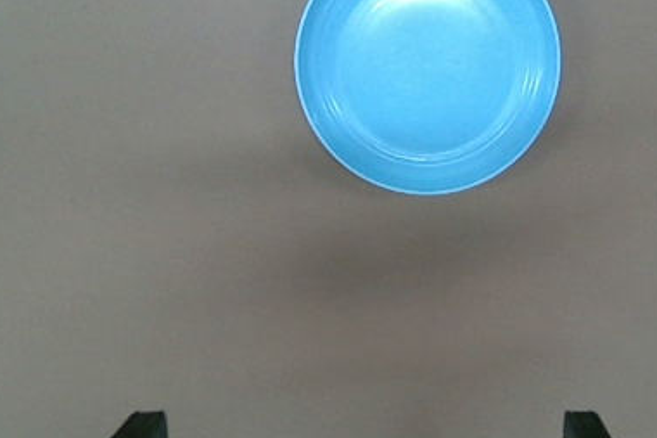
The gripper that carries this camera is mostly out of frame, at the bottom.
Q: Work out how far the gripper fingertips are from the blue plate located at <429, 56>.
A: 382 millimetres.
